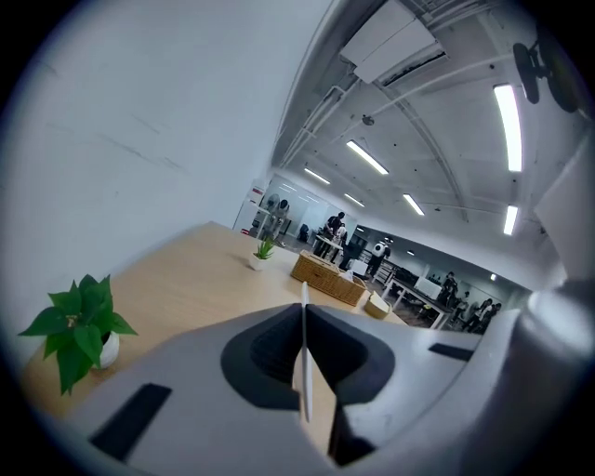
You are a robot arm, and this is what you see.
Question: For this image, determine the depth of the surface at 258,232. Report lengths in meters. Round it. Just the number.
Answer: 3.54

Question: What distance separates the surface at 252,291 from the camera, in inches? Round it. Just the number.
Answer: 14

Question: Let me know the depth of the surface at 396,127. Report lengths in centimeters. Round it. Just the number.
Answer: 203

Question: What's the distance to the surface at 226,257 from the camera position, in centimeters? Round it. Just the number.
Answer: 45

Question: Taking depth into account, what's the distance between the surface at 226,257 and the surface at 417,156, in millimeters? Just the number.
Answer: 3922

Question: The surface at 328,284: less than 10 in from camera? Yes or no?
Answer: No.

